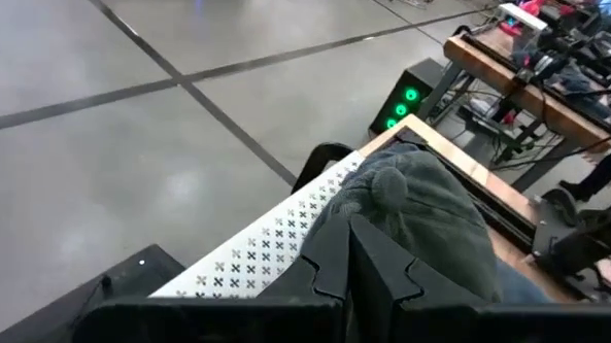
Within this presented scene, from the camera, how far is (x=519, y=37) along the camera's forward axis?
1811 millimetres

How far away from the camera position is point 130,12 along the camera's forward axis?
2280mm

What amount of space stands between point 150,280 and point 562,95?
1.708m

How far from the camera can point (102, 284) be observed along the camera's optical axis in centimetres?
64.6

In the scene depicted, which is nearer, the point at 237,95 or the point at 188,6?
the point at 237,95

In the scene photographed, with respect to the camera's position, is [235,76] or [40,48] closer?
[40,48]

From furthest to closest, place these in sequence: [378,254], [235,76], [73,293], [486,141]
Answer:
1. [486,141]
2. [235,76]
3. [73,293]
4. [378,254]

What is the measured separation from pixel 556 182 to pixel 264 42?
273.1cm

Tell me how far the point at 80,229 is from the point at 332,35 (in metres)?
2.803

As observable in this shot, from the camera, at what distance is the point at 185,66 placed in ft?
6.815

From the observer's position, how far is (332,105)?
2.359 m

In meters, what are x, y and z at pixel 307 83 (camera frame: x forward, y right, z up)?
(2.449, 0.016, 0.638)

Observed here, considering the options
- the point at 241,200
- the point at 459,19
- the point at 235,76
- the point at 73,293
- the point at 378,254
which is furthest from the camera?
the point at 459,19

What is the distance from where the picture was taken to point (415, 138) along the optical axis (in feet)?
2.255

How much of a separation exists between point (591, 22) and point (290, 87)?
1.633 m

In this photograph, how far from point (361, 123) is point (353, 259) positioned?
7.565ft

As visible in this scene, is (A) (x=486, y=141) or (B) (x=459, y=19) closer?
(A) (x=486, y=141)

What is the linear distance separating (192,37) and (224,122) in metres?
0.894

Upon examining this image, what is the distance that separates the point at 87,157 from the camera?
139.1 centimetres

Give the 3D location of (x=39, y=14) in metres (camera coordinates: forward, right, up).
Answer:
(1.928, -1.498, 0.883)

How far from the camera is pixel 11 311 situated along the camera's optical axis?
0.957 metres

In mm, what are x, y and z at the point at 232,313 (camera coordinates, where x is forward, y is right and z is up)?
(35, -8, -15)

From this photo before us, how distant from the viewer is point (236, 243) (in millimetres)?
250
